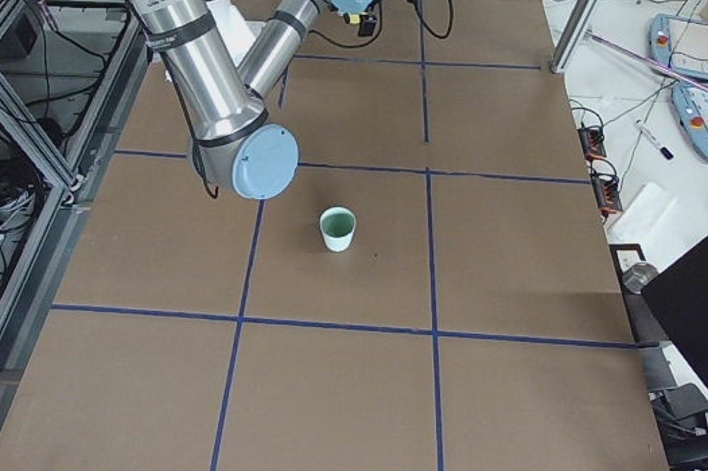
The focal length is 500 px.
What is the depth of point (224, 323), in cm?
101.8
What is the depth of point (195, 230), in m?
1.141
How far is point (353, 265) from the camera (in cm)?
109.3
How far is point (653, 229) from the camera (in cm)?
125.6
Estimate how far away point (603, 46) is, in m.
1.653
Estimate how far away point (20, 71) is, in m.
2.460
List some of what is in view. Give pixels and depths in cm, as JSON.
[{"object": "black monitor", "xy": [707, 307], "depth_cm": 83.9}]
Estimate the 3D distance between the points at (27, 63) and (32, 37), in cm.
17.5
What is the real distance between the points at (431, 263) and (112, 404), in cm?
69.3
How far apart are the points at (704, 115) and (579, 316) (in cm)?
87.7
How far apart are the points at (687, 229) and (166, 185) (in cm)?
131.0
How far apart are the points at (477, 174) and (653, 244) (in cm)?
47.4
